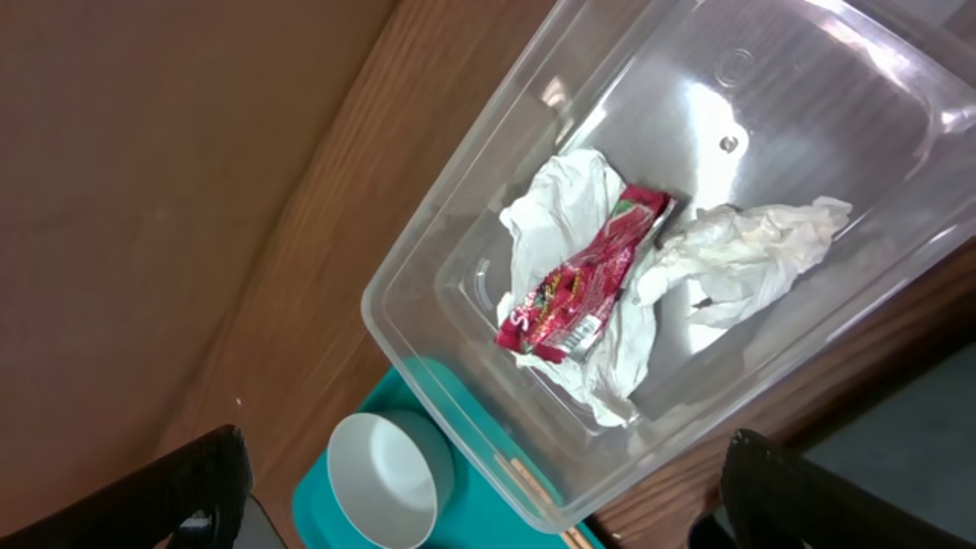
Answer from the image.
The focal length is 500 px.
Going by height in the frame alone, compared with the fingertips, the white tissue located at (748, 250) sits higher.
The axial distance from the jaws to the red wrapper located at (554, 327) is 8 inches.
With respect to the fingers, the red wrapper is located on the right.
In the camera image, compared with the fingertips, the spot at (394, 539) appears lower.
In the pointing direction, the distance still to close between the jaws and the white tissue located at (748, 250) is 7 inches.
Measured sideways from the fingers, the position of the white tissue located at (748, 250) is 6 inches to the right.
